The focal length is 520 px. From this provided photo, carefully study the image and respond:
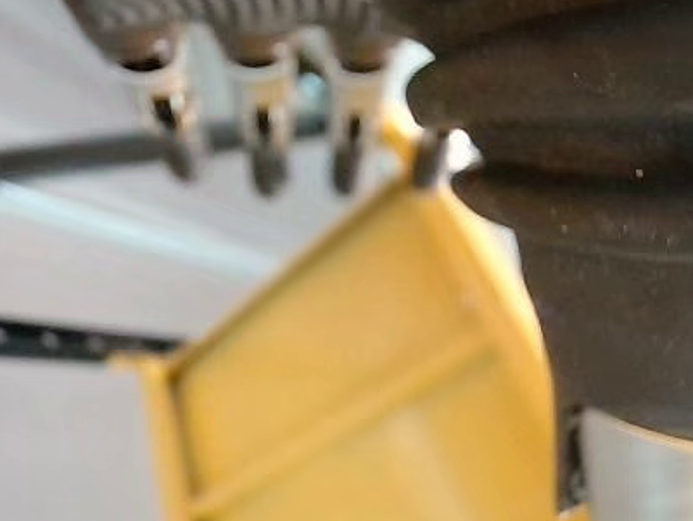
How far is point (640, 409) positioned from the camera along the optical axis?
9.1cm

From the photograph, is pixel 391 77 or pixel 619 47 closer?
pixel 619 47

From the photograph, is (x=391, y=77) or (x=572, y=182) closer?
(x=572, y=182)

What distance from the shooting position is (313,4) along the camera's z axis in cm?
9.5

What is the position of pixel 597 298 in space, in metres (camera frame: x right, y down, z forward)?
(0.038, 0.006, 0.084)

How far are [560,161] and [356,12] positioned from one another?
0.047 m

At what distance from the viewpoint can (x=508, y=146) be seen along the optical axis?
0.080m

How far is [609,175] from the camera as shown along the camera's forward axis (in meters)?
0.072

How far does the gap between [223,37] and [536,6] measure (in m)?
0.065

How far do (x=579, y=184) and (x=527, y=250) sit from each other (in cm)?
1.7

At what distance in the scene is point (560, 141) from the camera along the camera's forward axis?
0.073 metres

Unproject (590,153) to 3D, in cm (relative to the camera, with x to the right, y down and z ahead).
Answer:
(3.1, -1.3, 7.2)

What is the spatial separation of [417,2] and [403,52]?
0.105 ft

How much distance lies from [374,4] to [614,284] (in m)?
0.054

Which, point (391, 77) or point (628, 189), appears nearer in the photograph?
point (628, 189)

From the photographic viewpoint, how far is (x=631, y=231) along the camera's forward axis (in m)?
0.070

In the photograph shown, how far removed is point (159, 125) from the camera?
7.19 inches

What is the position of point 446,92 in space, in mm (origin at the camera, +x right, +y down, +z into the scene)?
(13, -23, 76)

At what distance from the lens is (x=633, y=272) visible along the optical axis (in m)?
0.080

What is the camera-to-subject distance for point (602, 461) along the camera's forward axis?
10.5 centimetres
